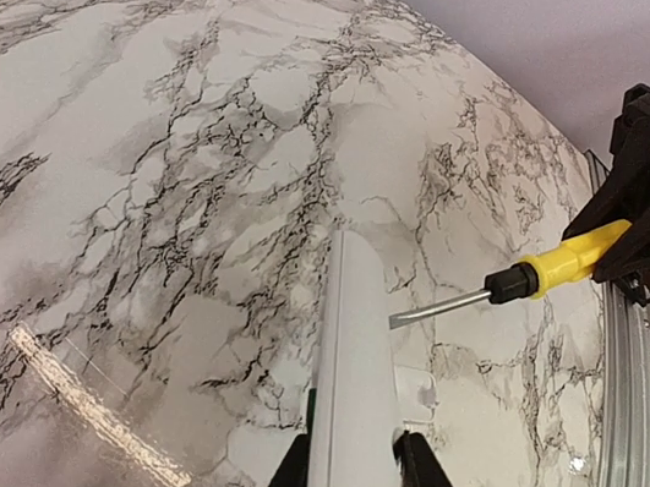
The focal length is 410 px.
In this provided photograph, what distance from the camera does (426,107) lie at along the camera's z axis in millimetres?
367

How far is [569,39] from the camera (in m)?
0.49

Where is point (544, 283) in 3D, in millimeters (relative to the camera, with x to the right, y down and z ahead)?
(85, 16, 146)

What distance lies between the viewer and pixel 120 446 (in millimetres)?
127

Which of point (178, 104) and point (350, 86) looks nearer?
point (178, 104)

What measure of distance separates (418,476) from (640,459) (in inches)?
12.60

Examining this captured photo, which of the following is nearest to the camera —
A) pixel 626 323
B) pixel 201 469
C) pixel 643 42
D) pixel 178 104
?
pixel 201 469

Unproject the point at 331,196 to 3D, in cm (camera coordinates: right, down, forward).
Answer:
(0.4, -2.8, 24.3)

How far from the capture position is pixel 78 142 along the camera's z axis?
185 mm

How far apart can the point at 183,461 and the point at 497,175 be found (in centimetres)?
34.0

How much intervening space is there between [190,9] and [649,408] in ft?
1.76

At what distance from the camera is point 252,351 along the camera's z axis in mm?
171

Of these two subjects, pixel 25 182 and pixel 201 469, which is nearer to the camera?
pixel 201 469

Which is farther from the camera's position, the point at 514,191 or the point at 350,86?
the point at 514,191

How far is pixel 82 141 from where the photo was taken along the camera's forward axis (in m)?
0.19

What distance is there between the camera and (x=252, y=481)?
140 millimetres

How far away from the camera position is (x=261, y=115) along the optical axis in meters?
0.26

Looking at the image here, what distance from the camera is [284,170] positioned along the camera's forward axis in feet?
0.78

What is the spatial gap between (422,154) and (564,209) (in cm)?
20.0

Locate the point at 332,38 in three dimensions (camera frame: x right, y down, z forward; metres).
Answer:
(0.005, -0.196, 0.364)

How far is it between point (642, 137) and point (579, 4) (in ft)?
1.55

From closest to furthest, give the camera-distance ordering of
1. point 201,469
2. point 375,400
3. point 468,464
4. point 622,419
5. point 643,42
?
point 375,400
point 201,469
point 468,464
point 622,419
point 643,42

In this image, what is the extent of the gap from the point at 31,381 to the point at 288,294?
121mm
